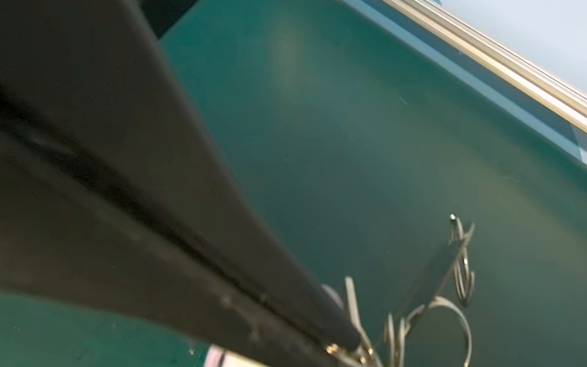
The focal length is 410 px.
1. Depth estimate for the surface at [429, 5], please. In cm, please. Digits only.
58.9
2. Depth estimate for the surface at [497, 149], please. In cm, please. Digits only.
50.7
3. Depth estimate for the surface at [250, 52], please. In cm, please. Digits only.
61.7
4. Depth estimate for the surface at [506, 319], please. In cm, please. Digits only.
34.7
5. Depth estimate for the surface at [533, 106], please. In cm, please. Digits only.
53.4
